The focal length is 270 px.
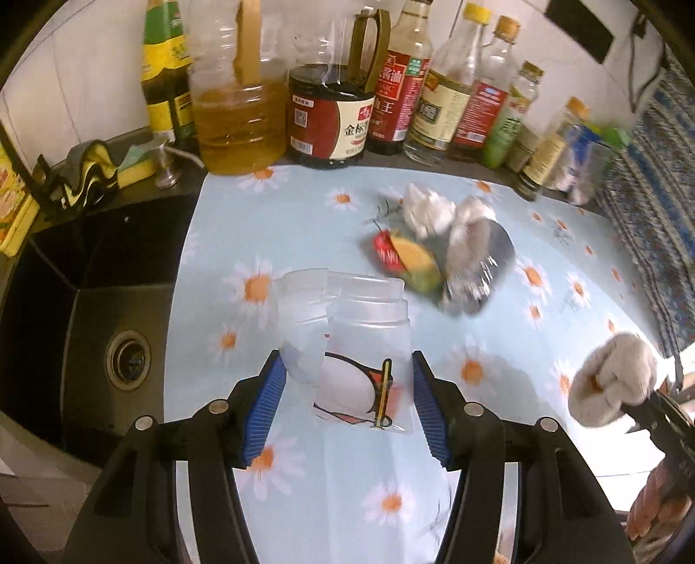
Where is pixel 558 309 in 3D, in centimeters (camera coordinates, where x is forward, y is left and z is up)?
(25.7, -26.0, -2.4)

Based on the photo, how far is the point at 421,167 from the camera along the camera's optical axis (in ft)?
1.104

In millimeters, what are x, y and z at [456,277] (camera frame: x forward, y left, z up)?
(200, -85, 10)

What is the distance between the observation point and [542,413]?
19.5cm

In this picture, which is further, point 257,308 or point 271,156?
point 271,156

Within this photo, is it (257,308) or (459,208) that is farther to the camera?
(459,208)

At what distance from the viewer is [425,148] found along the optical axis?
0.313 meters

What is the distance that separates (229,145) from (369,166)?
0.175 meters

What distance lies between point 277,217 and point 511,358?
0.272 m

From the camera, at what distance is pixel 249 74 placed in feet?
0.607

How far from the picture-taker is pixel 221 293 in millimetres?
211

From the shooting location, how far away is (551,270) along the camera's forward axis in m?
0.286

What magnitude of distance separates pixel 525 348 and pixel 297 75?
371mm

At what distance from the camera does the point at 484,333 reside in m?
0.228

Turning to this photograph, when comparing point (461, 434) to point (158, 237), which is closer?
point (461, 434)

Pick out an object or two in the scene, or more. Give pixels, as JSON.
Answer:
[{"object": "sink", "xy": [87, 304]}]

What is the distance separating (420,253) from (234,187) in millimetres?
216

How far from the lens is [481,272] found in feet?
0.646
